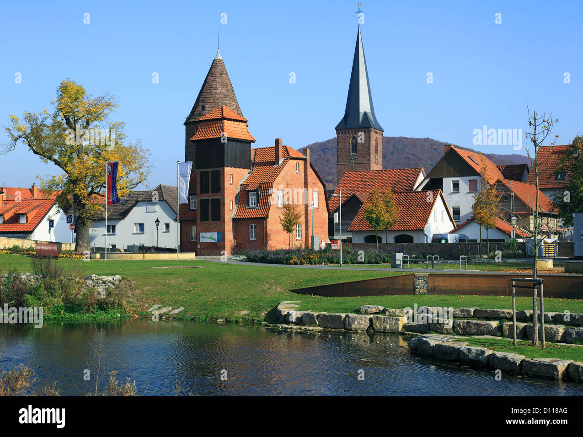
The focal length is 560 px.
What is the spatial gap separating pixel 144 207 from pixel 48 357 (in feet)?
178

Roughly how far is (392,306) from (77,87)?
127 feet

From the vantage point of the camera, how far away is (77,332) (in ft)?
70.1

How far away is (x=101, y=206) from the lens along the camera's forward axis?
52.3m

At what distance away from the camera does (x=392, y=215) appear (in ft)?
192

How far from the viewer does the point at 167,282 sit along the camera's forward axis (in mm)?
29237

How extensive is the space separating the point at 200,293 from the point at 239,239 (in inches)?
1260

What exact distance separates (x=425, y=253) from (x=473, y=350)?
36.6 m

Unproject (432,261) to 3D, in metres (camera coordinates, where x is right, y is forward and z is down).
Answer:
(9.20, 36.85, 2.82)

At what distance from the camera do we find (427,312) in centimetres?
2025

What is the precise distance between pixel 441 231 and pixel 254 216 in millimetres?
22340

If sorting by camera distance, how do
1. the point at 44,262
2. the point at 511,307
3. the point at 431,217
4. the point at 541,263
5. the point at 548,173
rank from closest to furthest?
1. the point at 511,307
2. the point at 44,262
3. the point at 541,263
4. the point at 431,217
5. the point at 548,173

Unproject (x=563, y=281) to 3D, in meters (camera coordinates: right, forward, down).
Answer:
(10.40, 21.56, 2.40)

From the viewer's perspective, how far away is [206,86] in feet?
228

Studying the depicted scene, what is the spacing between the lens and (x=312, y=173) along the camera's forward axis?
6587 centimetres

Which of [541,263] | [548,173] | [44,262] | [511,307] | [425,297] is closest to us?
[511,307]

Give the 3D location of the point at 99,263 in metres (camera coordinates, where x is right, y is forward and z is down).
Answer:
(-12.73, 37.47, 3.02)

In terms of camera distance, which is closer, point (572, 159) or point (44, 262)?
point (44, 262)

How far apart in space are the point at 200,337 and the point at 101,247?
56.7 metres

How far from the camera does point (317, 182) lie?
67.7 m

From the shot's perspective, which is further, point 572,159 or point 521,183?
point 521,183

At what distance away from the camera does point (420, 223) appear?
60305mm

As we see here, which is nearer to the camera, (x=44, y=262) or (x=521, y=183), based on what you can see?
(x=44, y=262)
